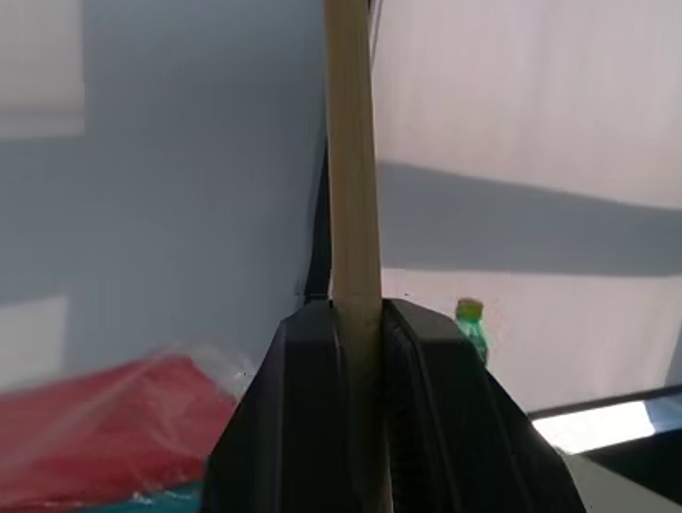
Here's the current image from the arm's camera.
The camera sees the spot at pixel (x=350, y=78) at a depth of 100 mm.
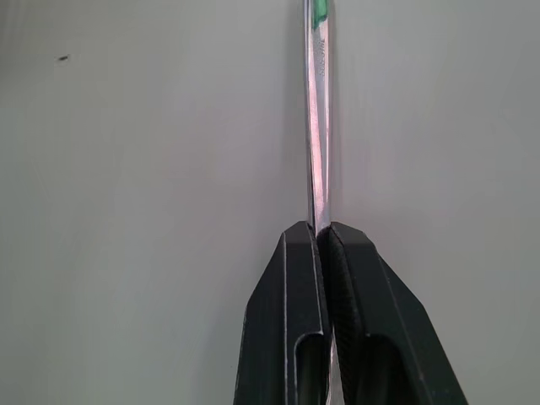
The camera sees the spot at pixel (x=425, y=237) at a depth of 100 mm.
